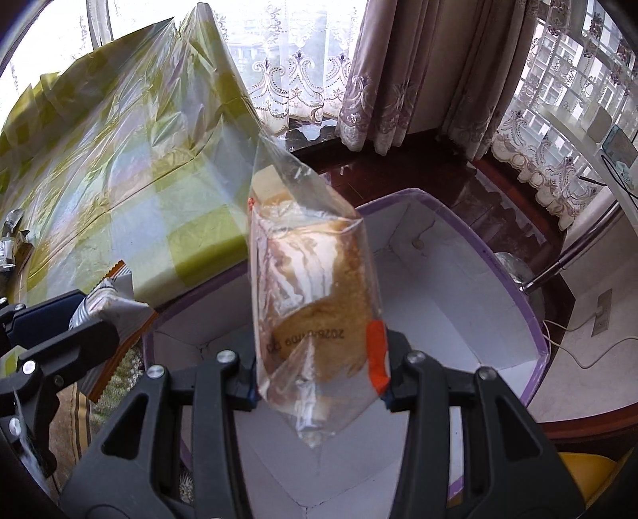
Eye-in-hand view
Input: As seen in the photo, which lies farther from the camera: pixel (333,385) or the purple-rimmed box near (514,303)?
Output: The purple-rimmed box near (514,303).
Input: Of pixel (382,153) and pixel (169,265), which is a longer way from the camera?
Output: Pixel (382,153).
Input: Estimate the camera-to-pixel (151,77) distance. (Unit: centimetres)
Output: 26.6 centimeters.
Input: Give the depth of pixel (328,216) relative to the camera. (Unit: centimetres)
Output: 9.9 centimeters.
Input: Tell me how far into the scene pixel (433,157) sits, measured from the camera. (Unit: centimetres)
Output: 134.8 centimeters.
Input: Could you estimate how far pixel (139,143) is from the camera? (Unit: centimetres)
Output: 22.5 centimeters.
